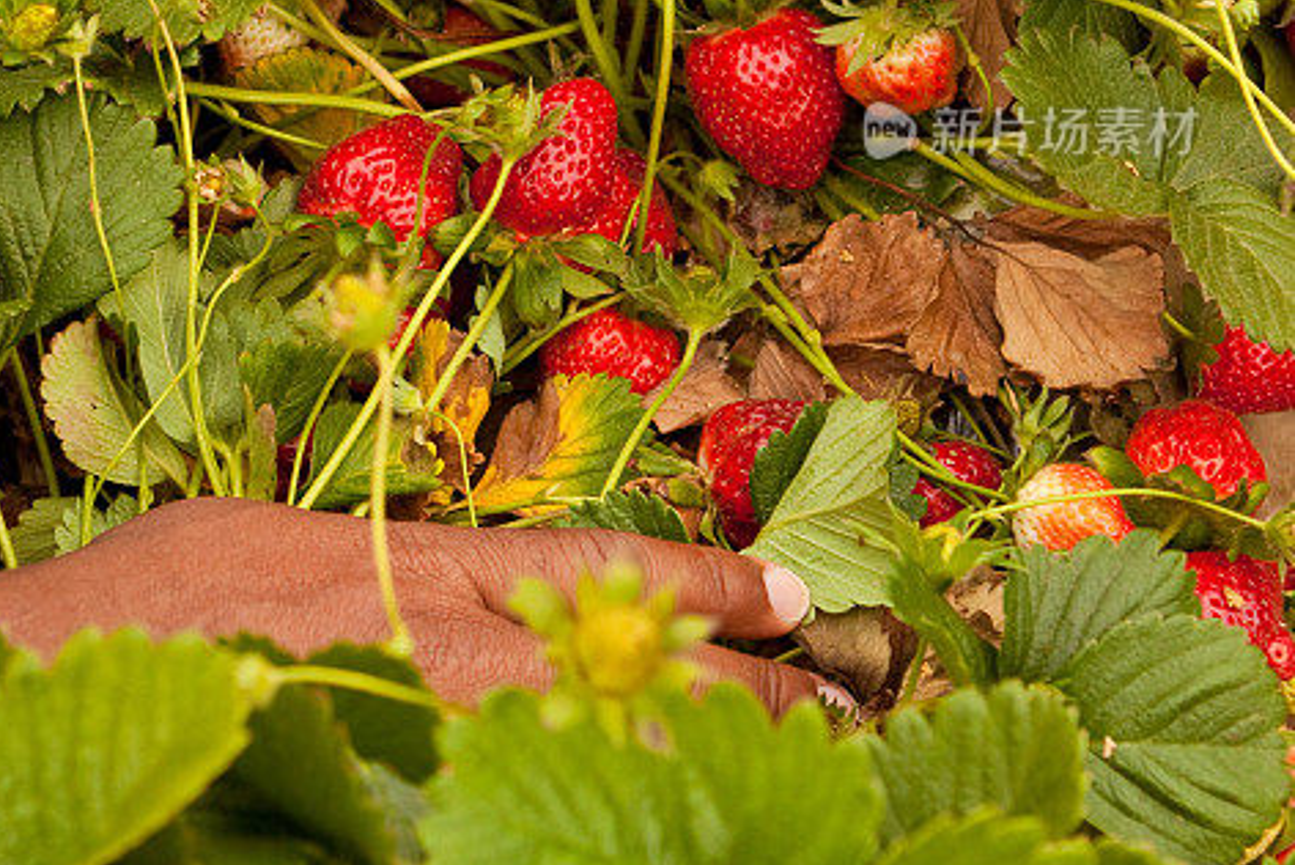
Planning a pinch grasp on the ripe red strawberry located at (769, 97): how wide is it, in millimetres? Roughly is fine. Number only.
34
Depth estimate for the green strawberry leaf located at (648, 830), please. Answer in millimetres. Roughly is fine. Number only.
370
